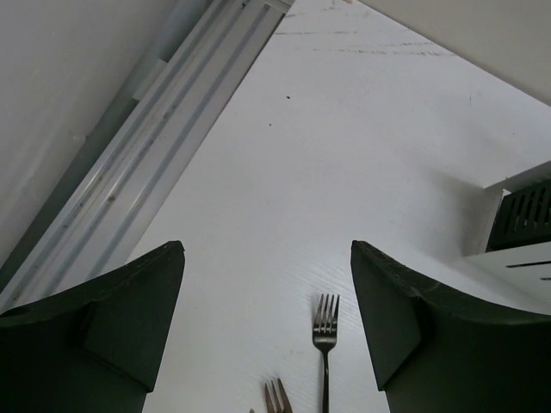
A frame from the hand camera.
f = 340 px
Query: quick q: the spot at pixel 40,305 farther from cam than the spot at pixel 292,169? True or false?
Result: False.
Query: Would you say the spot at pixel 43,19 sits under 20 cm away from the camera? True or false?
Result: False.
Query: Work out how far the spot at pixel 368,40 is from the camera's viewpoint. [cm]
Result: 48.7 cm.
